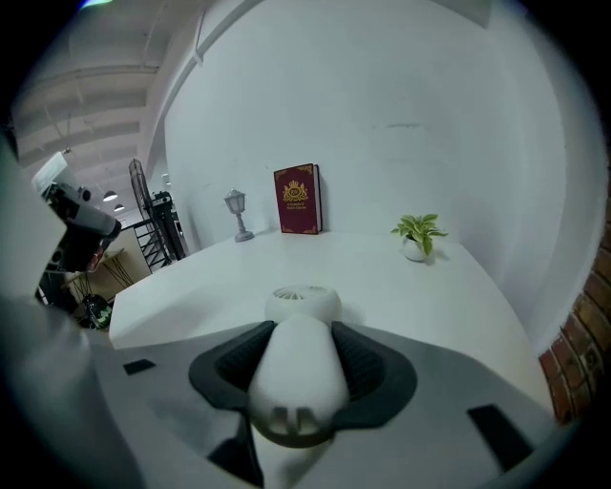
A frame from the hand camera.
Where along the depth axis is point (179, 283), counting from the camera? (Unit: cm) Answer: 27.0 cm
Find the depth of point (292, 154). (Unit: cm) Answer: 44.5 cm
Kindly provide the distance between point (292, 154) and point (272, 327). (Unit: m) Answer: 0.513 m
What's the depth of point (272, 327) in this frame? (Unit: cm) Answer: 10.0 cm
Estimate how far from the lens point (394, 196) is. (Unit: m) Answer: 0.343 m
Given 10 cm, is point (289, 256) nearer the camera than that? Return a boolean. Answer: false
